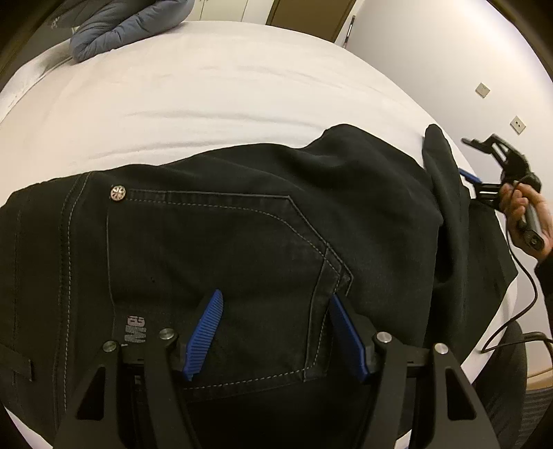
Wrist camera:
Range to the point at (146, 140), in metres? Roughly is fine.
0.16 metres.
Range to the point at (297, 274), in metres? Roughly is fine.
0.13 metres.
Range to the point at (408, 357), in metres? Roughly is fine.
0.06 metres.
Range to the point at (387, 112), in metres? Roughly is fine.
0.36 metres.
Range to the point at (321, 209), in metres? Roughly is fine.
0.15 metres.
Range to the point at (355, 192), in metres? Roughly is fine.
0.16 metres.
